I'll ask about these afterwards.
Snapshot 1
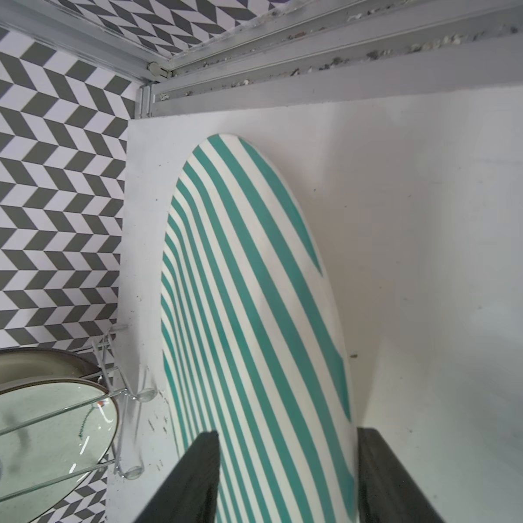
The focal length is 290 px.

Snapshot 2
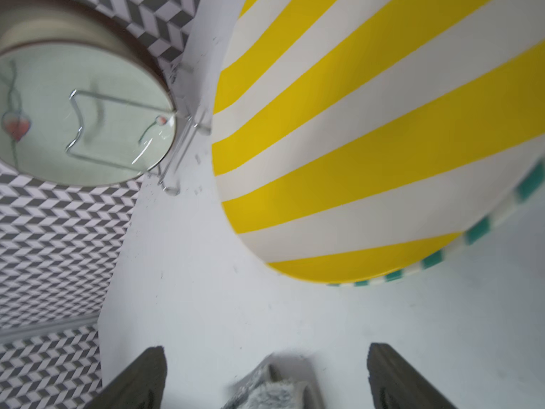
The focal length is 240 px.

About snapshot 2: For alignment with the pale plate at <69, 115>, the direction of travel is left.
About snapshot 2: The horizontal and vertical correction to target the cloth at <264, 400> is 18 mm right and 115 mm down.
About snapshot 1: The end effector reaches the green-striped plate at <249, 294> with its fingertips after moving 3 mm left, 1 mm up and 78 mm forward.
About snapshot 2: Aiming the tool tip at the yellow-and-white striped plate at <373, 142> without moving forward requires 74 mm right and 60 mm up.
